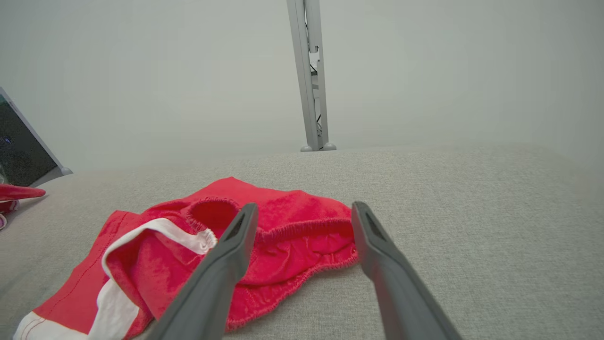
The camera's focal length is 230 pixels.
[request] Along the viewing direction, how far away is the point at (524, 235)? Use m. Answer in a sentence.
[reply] The distance from the camera to the point at (524, 235) is 0.218 metres.
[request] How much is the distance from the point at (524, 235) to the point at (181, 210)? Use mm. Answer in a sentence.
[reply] distance from the point at (524, 235) to the point at (181, 210) is roughly 321 millimetres
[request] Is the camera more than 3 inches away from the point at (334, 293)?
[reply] yes
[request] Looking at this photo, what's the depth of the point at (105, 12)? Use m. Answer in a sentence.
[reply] From the viewpoint of this photo, the point at (105, 12) is 0.552 metres away.
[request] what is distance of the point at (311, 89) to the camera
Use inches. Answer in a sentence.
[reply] From where the picture was taken, the point at (311, 89) is about 24.6 inches away.
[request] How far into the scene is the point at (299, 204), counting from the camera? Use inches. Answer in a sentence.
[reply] In this image, the depth of the point at (299, 204) is roughly 9.0 inches.
